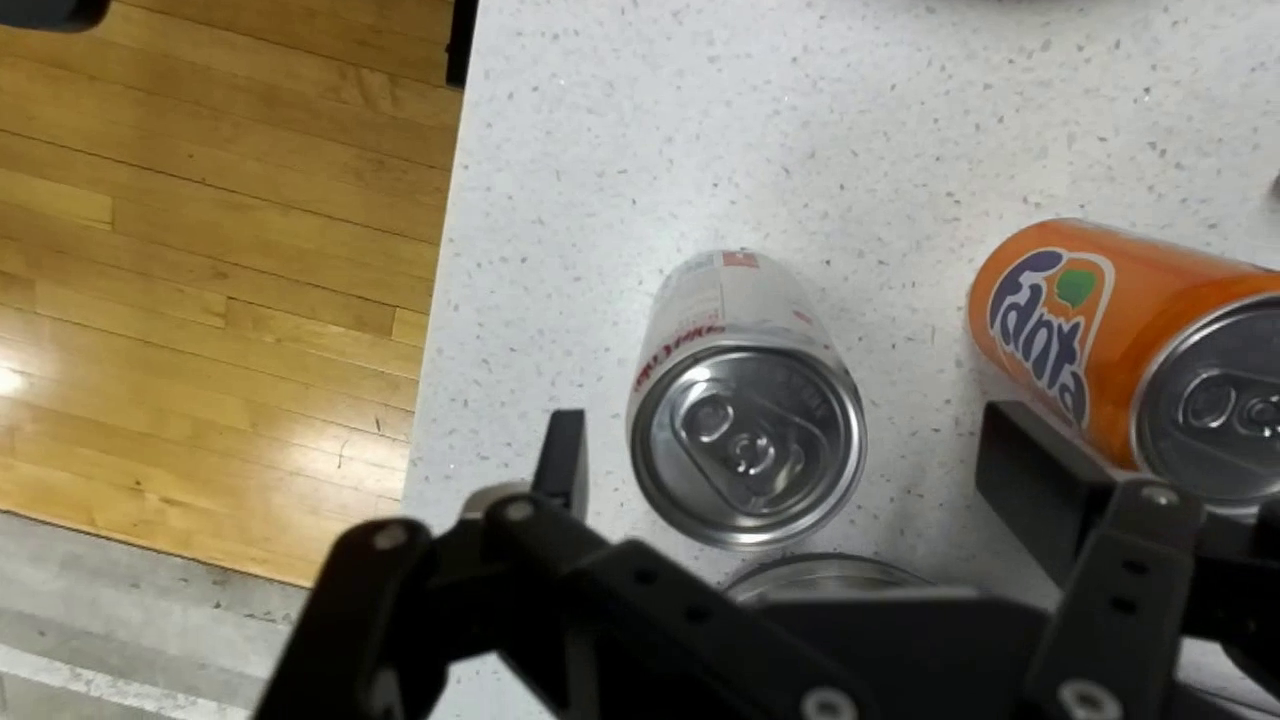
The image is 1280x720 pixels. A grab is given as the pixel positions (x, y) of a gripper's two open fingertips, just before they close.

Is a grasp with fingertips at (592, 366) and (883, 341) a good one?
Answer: Yes

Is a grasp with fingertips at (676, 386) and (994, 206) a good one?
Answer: No

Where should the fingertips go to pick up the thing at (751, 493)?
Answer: [[597, 412], [885, 380]]

